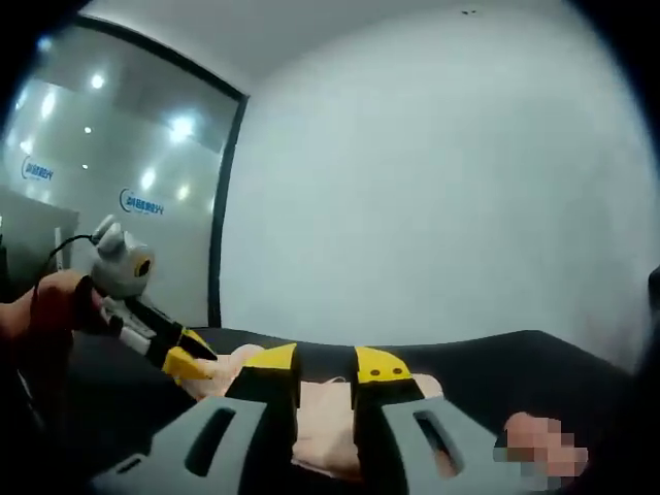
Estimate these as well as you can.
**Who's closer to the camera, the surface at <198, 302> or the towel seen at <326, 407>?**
Closer: the towel seen at <326, 407>

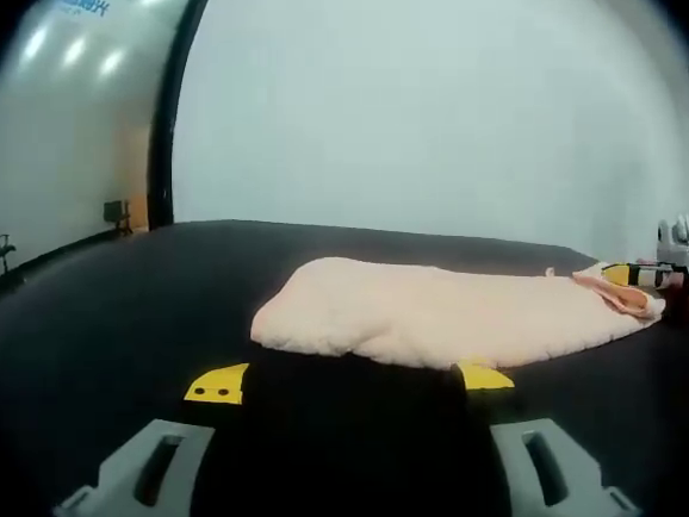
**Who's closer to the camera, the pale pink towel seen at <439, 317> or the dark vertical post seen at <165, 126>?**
Closer: the pale pink towel

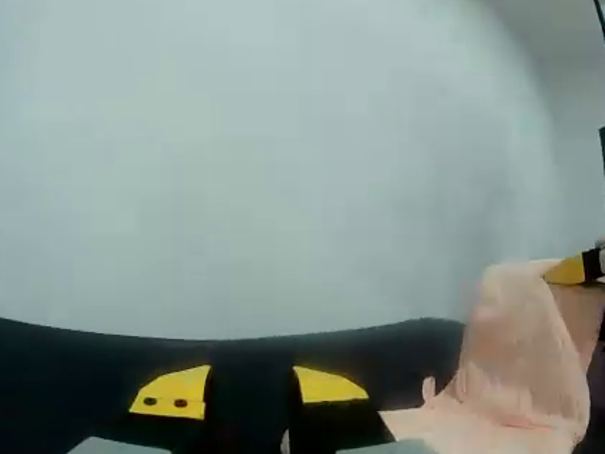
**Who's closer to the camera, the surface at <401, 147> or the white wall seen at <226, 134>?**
Closer: the white wall seen at <226, 134>

